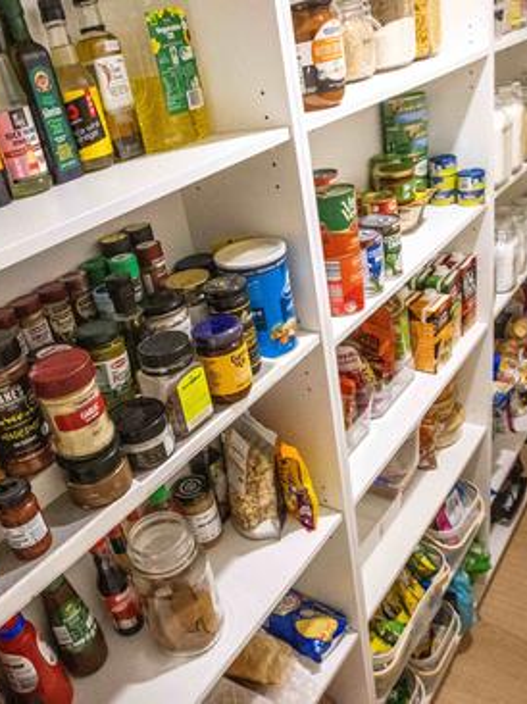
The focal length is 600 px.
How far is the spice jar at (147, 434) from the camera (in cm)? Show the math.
Edge pixels: (134, 397), (155, 467)
Real span ≈ 8.8 cm
Span in pixels = sqrt((155 - 134)^2 + (467 - 397)^2) = 73 px
Depth = focal length * real span / span in pixels = 600 * 8.8 / 73 = 72.3 cm
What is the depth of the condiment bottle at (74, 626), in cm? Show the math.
Edge pixels: (47, 587), (98, 671)
Real span ≈ 14.5 cm
Span in pixels = sqrt((98 - 47)^2 + (671 - 587)^2) = 98 px
Depth = focal length * real span / span in pixels = 600 * 14.5 / 98 = 88.8 cm
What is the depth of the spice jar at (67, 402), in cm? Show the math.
Edge pixels: (56, 349), (91, 457)
Real span ≈ 12.1 cm
Span in pixels = sqrt((91 - 56)^2 + (457 - 349)^2) = 114 px
Depth = focal length * real span / span in pixels = 600 * 12.1 / 114 = 63.7 cm
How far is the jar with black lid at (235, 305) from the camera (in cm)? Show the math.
Edge pixels: (232, 273), (255, 374)
Real span ≈ 14.3 cm
Span in pixels = sqrt((255 - 232)^2 + (374 - 273)^2) = 104 px
Depth = focal length * real span / span in pixels = 600 * 14.3 / 104 = 82.5 cm
